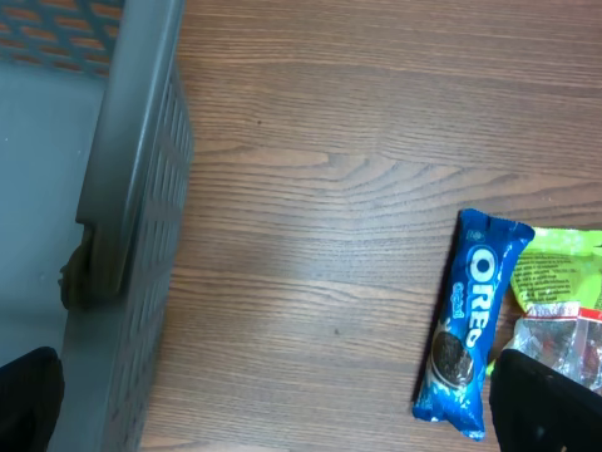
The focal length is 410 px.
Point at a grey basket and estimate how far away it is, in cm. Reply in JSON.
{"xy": [28, 119], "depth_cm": 38.3}
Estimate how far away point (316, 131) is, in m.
0.393
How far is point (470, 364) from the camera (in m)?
0.354
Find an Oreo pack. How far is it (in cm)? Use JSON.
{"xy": [493, 237], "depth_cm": 36.4}
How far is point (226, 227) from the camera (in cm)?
38.8
